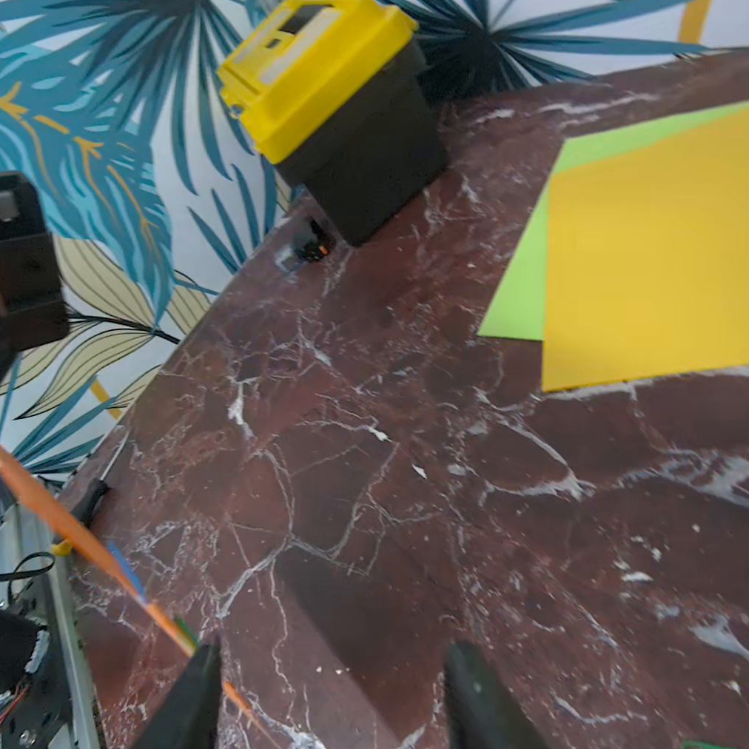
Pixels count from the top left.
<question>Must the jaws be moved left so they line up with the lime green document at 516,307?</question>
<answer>No</answer>
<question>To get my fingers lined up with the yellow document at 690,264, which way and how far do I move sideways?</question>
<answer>22.9 centimetres right</answer>
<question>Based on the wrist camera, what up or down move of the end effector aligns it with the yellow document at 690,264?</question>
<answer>0.8 centimetres up</answer>
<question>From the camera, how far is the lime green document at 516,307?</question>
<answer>Approximately 38.6 centimetres</answer>
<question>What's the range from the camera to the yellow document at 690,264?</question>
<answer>Approximately 31.9 centimetres</answer>
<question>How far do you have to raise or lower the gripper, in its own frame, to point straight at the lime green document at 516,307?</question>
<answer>3.6 centimetres down</answer>
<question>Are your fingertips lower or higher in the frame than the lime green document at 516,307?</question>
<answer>Lower</answer>
